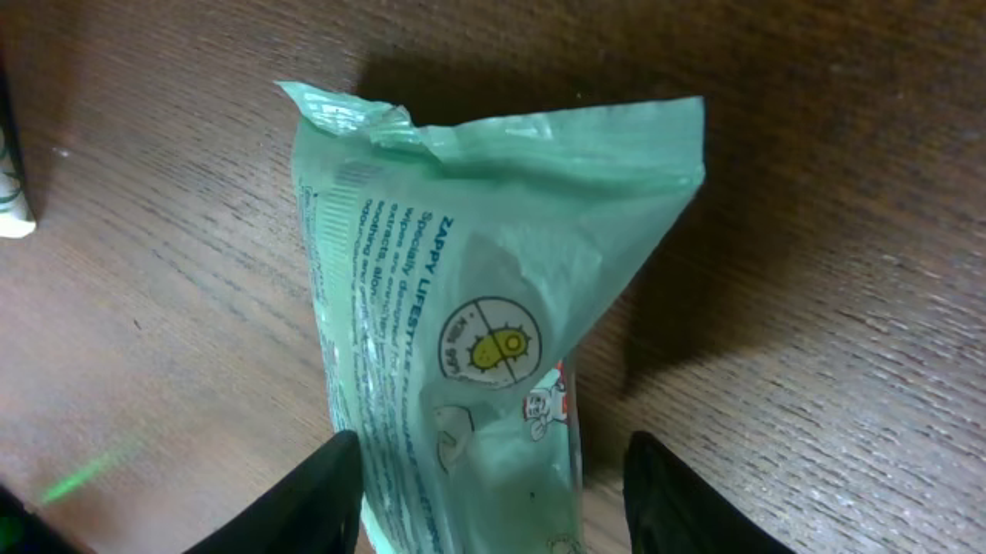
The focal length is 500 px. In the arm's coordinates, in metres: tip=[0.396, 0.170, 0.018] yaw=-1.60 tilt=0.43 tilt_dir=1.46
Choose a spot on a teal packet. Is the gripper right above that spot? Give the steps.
Teal packet: at (487, 222)
Where the gripper would land: (487, 458)
Offset right in the picture ≈ 0.002 m
Offset up in the picture ≈ 0.048 m
Picture right, in the arm's axes = (cos(yaw), sin(yaw)) = (cos(-1.60), sin(-1.60)) = (-0.029, -1.000)
Picture up, in the arm's axes = (-sin(yaw), cos(yaw)) = (1.000, -0.029)
Move = offset right · picture right + offset up · picture up = 0.002 · (-0.029, -1.000) + 0.048 · (1.000, -0.029) = (0.048, -0.003) m
Goal = tip + move = (0.396, 0.170) + (0.048, -0.003) = (0.444, 0.167) m
Length of the move = √(0.048² + (-0.003)²) = 0.048 m
Lined up (within 0.02 m)? 0.048 ≥ 0.02, so no
